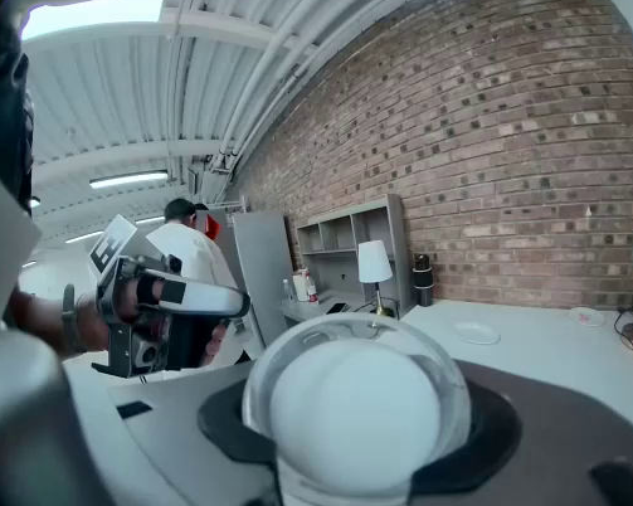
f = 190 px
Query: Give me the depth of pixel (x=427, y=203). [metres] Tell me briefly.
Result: Roughly 0.831m from the viewpoint.
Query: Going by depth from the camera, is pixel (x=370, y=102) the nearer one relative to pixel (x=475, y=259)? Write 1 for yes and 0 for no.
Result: 0
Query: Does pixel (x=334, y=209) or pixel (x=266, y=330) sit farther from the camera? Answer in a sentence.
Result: It would be pixel (x=266, y=330).
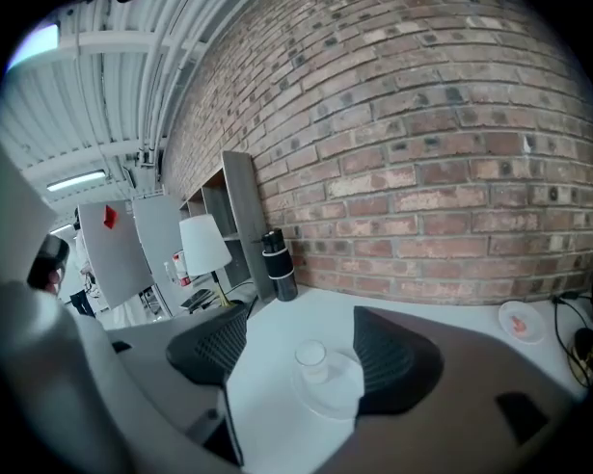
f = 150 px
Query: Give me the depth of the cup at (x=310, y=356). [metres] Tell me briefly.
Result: Roughly 0.206m from the viewpoint.
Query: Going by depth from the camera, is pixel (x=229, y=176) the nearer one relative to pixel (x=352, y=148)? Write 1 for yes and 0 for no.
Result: 0
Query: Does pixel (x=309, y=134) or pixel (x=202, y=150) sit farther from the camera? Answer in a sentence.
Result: It would be pixel (x=202, y=150).
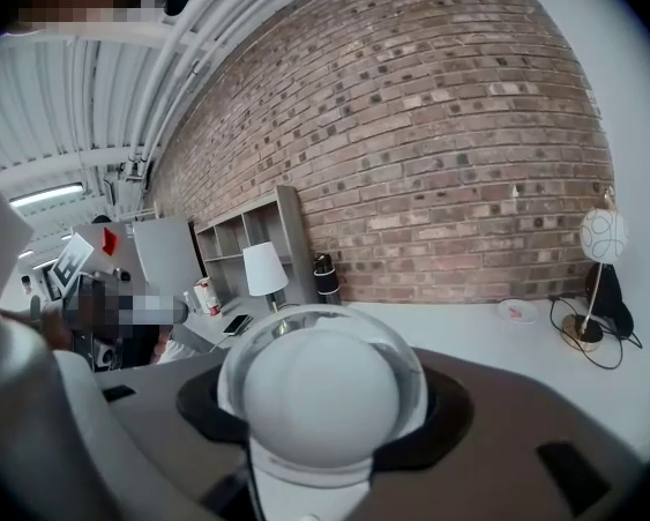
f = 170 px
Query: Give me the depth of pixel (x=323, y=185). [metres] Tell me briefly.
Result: Roughly 0.717m from the viewpoint.
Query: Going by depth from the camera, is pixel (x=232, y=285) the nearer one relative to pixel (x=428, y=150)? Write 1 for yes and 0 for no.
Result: 0
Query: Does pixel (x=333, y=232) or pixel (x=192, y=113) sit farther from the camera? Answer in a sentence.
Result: It would be pixel (x=192, y=113).
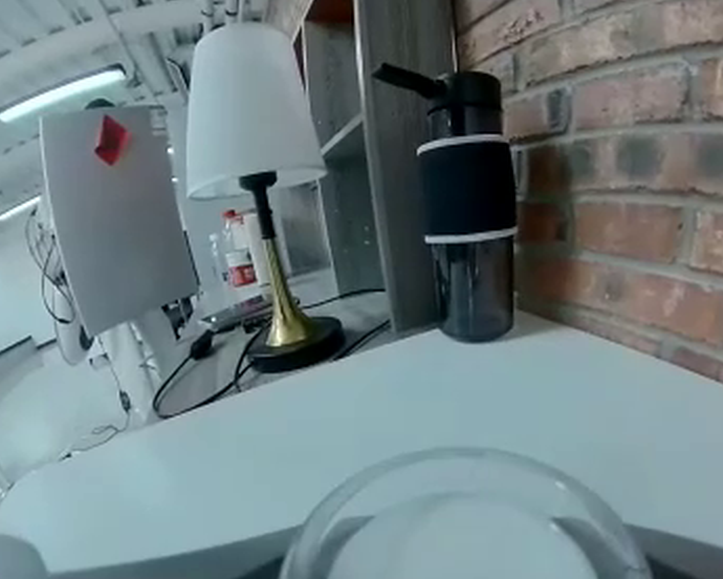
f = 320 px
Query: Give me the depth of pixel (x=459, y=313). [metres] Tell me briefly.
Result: Roughly 0.301m from the viewpoint.
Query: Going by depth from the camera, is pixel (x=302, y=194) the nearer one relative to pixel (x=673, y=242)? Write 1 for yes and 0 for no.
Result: 0
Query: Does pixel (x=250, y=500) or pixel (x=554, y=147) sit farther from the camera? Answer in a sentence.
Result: It would be pixel (x=554, y=147).
